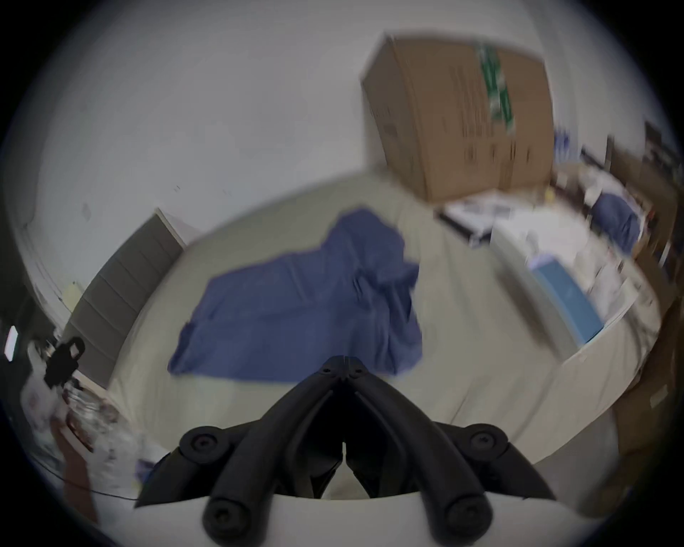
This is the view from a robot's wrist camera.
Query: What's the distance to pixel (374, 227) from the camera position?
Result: ~46.9 centimeters
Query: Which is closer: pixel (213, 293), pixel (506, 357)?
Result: pixel (506, 357)
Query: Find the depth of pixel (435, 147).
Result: ~41.2 centimeters
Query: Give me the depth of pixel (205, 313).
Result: ~48.3 centimeters
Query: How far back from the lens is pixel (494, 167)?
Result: ~42.1 centimeters
